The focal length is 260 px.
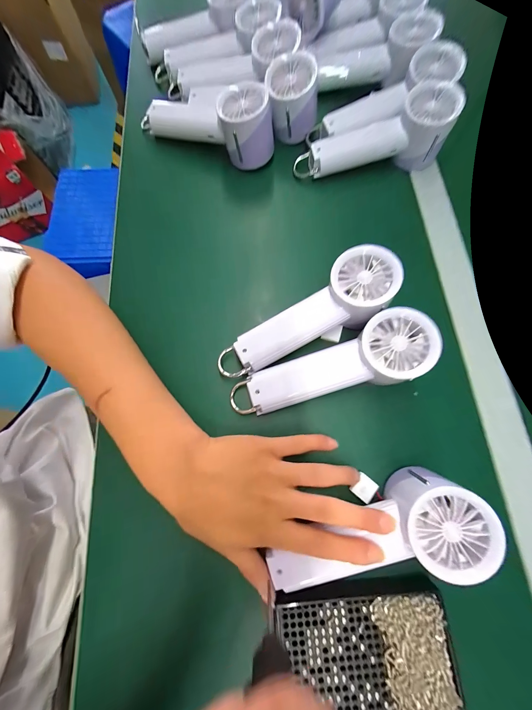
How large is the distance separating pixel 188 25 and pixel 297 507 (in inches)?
24.94

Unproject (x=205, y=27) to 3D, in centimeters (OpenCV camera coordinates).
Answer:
(-8.5, -46.0, 36.0)

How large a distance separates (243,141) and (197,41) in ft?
0.66

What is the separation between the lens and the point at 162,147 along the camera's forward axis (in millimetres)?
369

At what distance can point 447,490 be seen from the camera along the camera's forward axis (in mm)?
193

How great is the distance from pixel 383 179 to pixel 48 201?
143.7cm

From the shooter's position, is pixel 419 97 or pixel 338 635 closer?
pixel 338 635

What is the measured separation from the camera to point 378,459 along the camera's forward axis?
25.6 cm

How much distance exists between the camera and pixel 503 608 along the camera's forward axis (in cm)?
31.8

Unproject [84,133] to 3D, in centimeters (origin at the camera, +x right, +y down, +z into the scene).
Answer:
(-91.3, -111.5, 129.3)

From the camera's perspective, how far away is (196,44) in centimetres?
36.2

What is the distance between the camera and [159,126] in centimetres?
35.5

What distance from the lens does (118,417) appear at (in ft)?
0.66

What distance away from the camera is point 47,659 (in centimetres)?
26.7

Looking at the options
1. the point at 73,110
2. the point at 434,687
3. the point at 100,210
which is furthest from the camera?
the point at 73,110

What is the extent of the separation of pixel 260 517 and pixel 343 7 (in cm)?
64.9

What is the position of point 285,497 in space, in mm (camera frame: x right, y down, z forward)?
(16, 117, 211)

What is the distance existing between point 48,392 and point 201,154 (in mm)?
418

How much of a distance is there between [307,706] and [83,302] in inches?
12.27

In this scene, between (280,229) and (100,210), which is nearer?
(280,229)

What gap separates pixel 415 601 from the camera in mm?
208

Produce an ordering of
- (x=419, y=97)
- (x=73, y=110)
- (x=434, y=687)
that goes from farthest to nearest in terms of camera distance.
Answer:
(x=73, y=110), (x=419, y=97), (x=434, y=687)

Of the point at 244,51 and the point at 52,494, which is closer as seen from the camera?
the point at 52,494
